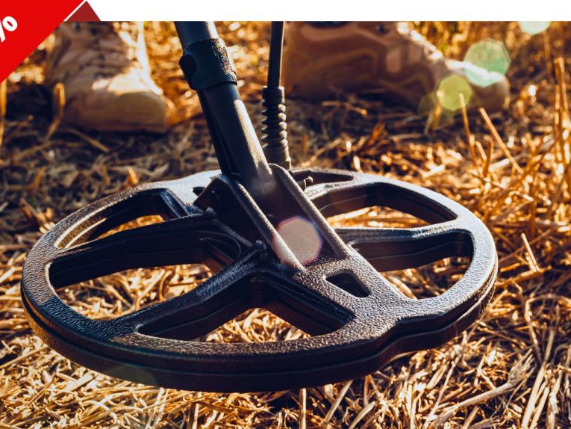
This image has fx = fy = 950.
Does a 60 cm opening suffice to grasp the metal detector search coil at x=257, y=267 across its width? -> yep
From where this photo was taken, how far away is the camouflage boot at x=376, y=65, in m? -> about 1.029 m
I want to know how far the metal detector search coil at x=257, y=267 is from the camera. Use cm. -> about 52.3 cm
